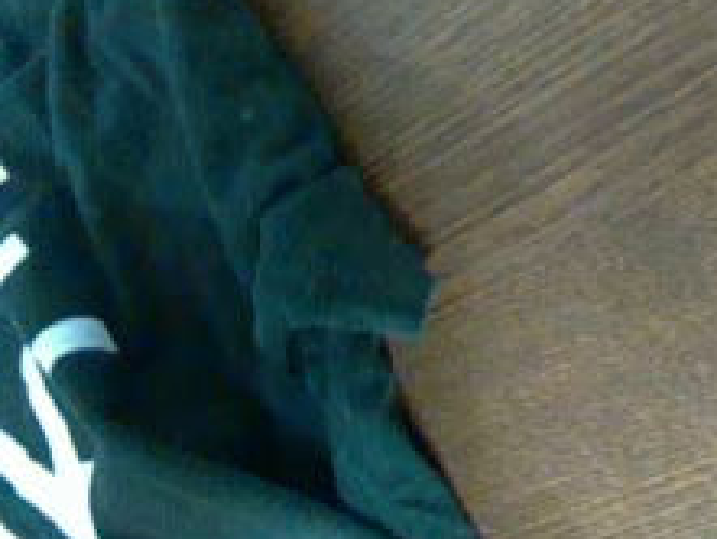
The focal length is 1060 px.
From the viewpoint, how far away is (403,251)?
0.268 metres

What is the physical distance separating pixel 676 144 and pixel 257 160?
0.109m

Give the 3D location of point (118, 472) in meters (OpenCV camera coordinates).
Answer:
(-0.061, 0.053, 0.295)

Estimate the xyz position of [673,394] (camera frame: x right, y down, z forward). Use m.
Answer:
(0.071, 0.028, 0.233)

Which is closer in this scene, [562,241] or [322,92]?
[562,241]

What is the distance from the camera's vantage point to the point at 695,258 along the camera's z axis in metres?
0.228

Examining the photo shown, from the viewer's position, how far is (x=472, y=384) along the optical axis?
0.885ft

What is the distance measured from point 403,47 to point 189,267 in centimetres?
8.6

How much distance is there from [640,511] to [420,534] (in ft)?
0.191

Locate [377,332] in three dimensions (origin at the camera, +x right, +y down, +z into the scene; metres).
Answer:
(0.005, 0.015, 0.262)

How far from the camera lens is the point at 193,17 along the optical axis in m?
0.297

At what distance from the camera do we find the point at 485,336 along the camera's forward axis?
266mm

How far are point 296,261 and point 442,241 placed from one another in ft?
0.123

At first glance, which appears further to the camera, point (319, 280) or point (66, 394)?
point (66, 394)

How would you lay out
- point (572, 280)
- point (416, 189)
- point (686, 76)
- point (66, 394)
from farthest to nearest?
1. point (66, 394)
2. point (416, 189)
3. point (572, 280)
4. point (686, 76)

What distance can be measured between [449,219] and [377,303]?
0.031m

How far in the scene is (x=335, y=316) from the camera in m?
0.260

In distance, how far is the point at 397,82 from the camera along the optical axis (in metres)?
0.281

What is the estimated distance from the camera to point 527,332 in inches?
10.15

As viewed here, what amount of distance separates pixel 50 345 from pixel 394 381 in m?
0.094

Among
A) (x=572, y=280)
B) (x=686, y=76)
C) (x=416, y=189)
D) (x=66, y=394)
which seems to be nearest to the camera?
(x=686, y=76)

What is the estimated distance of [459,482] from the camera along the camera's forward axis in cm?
27.3

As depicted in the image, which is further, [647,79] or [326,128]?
[326,128]
